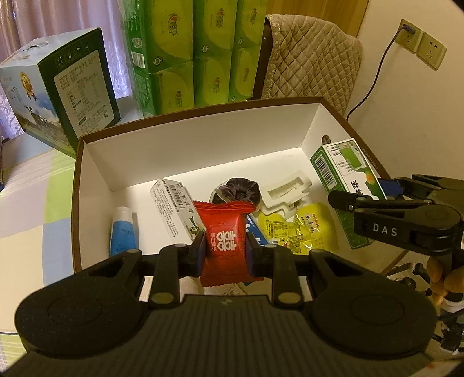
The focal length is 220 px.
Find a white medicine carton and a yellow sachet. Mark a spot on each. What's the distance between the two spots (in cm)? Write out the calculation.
White medicine carton: at (174, 207), depth ≈ 24.4 cm
Yellow sachet: at (302, 229), depth ≈ 26.5 cm
Difference in the image plane ≈ 16.0 cm
Depth difference = 26.5 - 24.4 = 2.1 cm
Distance = sqrt(difference in the image plane^2 + depth difference^2) = sqrt(16.0^2 + 2.1^2) = 16.1 cm
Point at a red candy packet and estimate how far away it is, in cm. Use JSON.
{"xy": [225, 241], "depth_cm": 14.0}
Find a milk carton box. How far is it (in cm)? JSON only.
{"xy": [61, 96], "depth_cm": 22.3}
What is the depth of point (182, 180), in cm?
31.6
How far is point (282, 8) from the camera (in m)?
0.378
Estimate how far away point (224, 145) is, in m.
0.304
